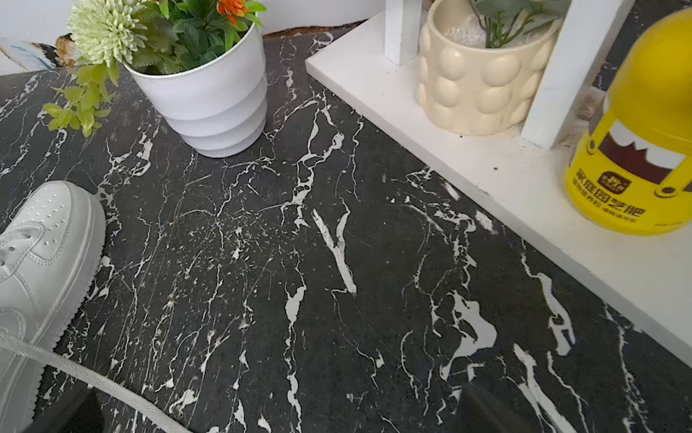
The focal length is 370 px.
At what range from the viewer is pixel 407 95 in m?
0.385

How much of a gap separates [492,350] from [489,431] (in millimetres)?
201

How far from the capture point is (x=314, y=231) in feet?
1.082

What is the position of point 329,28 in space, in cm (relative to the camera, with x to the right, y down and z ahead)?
(-2.6, -24.5, 51.2)

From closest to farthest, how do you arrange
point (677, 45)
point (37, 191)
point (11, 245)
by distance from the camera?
point (677, 45) < point (11, 245) < point (37, 191)

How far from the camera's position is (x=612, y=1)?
9.27 inches

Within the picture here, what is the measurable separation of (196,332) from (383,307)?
148 millimetres

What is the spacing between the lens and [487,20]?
0.307 m

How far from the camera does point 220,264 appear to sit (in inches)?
12.50

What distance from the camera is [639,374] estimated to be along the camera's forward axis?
0.267m

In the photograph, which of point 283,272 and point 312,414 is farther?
point 283,272

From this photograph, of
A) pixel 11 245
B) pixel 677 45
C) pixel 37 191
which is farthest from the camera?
pixel 37 191

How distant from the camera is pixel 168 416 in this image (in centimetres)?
25.9

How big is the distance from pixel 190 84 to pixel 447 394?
280mm

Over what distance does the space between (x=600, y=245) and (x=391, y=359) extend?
0.161m

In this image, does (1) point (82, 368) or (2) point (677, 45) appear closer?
(2) point (677, 45)

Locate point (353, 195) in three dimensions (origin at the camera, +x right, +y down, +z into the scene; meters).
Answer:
(0.004, -0.018, 0.347)

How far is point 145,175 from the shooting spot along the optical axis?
377 mm

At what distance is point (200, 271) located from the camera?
0.315 metres

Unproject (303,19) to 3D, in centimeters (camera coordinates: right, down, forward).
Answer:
(-6.1, -25.5, 50.2)

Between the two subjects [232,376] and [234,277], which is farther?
[234,277]

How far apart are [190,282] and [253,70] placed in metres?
0.183

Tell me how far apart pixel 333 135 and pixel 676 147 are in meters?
0.247
